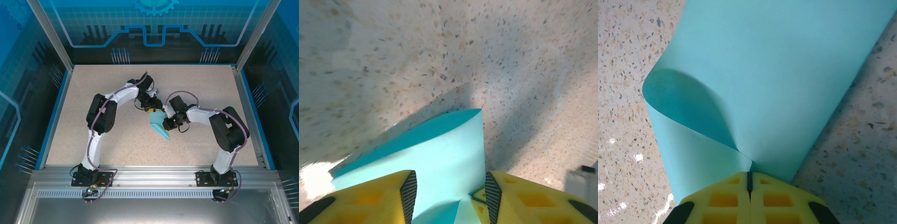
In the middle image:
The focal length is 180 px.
**Question:** Depth estimate for the pale sheet at (439,149), please.
**Answer:** It's 0.117 meters away.

**Question:** please estimate depth for pixel (585,76)
**Answer:** About 0.230 meters from the camera.

**Question:** Would pixel (412,167) be farther from the viewpoint than pixel (562,47)? Reply YES or NO.
**Answer:** NO

**Question:** What is the distance between pixel (330,49) and the pale sheet at (439,149), measured point to point?
**Answer:** Straight line: 0.079 meters.

